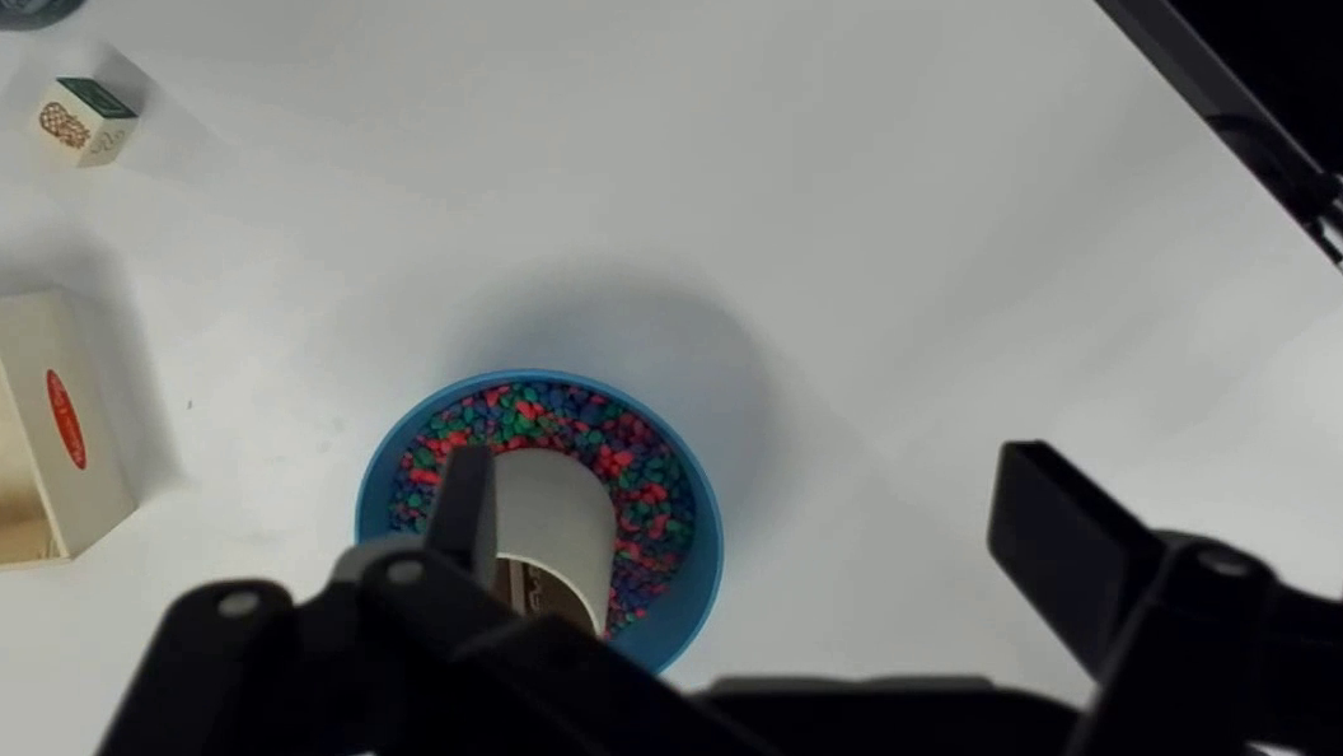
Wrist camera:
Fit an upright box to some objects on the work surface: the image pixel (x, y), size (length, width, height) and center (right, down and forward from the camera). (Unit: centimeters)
small wooden block: [84, 124]; [3.3, 3.2, 3.1]; [-28.2, -12.5, 42.7] cm

